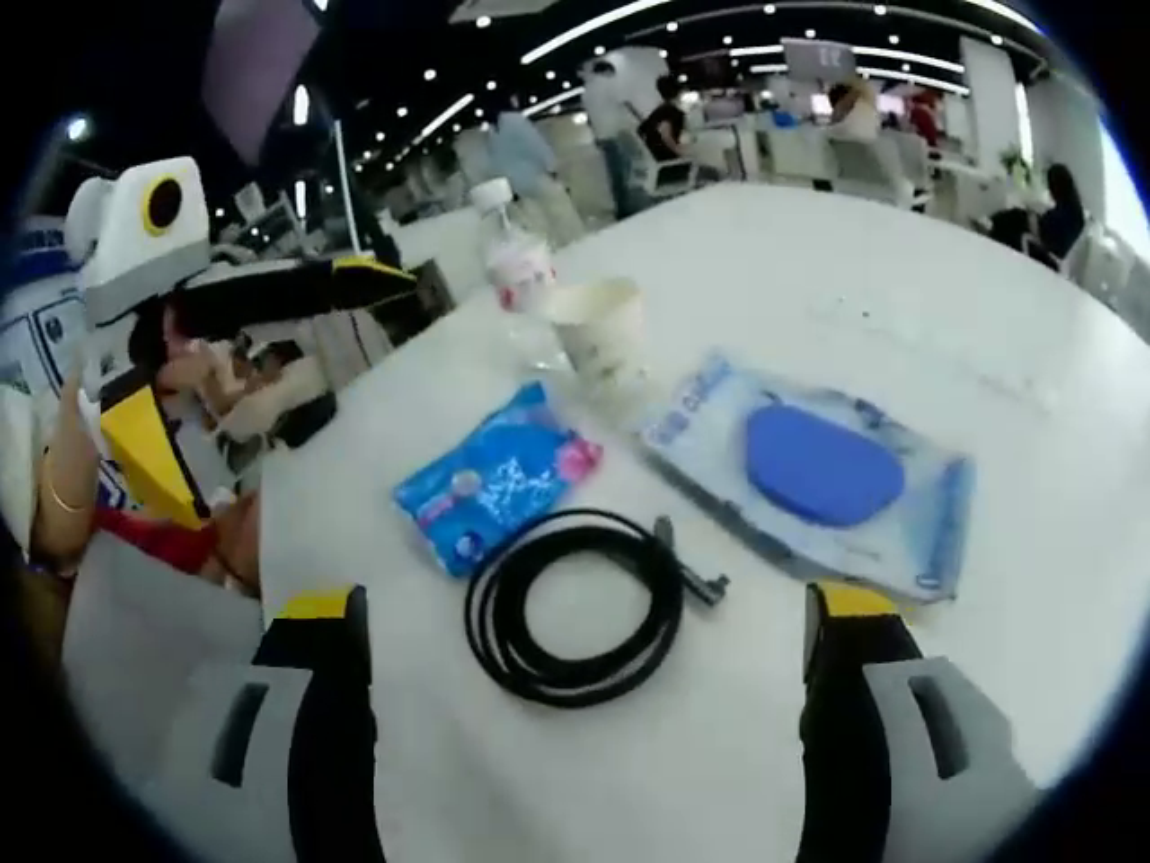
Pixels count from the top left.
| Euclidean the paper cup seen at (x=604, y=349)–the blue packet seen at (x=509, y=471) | 10.1 cm |
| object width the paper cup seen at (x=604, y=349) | 5.6 cm |
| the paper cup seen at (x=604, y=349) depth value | 24.8 cm |
